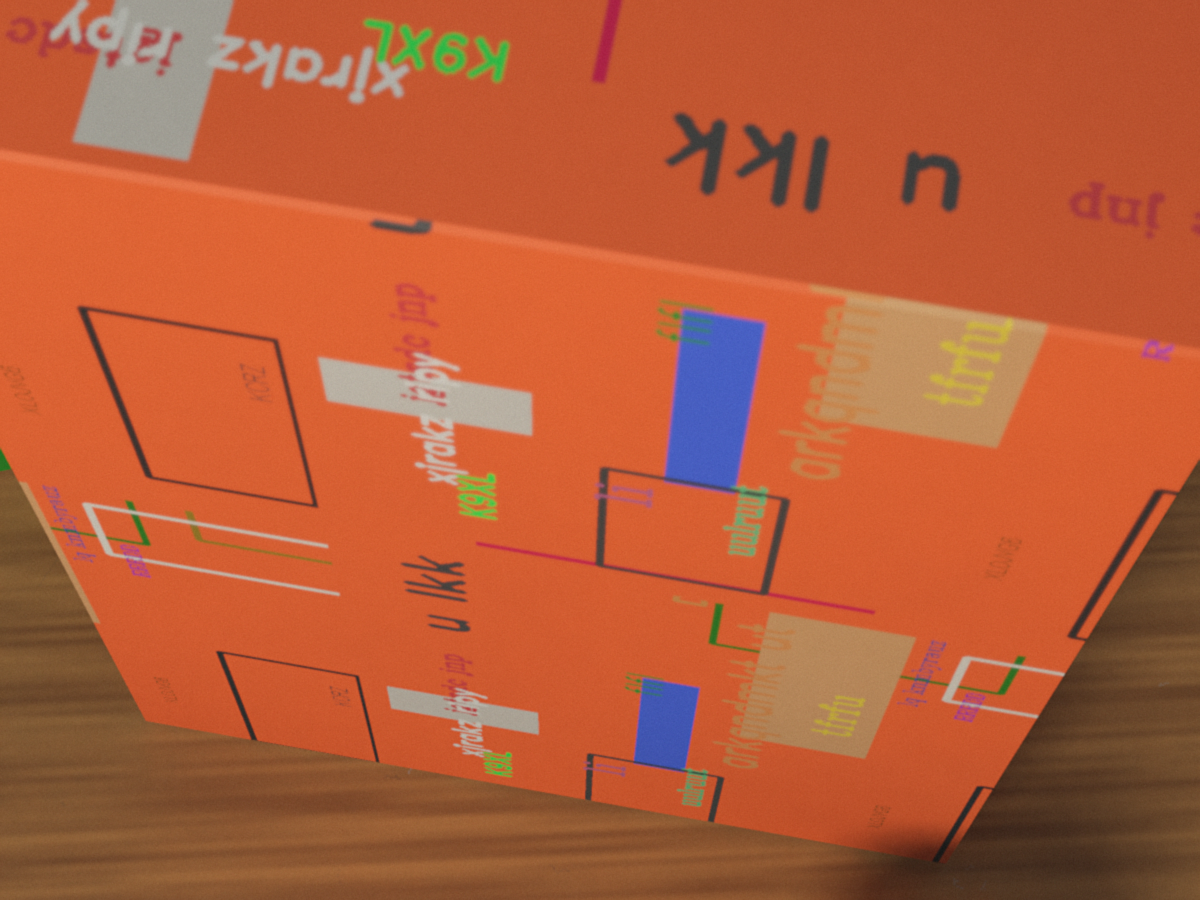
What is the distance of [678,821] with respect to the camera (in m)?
0.46

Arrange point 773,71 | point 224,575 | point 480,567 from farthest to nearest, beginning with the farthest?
point 224,575 > point 480,567 > point 773,71

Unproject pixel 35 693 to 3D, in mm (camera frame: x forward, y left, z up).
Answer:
(470, 110, -47)

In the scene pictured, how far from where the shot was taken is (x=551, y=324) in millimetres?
277

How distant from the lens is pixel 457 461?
31.9 cm

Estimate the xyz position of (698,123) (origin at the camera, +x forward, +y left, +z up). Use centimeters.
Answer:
(26.6, -1.1, 3.6)

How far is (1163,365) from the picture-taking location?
0.26 meters

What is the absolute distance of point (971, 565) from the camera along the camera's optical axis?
0.32m

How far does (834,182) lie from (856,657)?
0.12m

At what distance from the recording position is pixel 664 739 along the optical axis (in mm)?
417

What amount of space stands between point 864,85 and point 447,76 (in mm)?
46

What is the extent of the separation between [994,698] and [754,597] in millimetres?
47

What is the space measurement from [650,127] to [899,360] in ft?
0.12

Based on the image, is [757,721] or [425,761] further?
[425,761]

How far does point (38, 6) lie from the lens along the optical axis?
0.888 feet

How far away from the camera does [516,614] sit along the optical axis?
0.37 m

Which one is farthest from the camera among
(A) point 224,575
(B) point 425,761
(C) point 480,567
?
(B) point 425,761

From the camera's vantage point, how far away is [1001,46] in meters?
0.27

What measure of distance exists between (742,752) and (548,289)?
0.545 feet

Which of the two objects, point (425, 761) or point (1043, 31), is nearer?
point (1043, 31)

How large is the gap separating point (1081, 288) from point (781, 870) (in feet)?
0.73

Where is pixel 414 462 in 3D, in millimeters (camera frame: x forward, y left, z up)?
(322, 25, -2)

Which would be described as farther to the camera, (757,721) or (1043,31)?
(757,721)
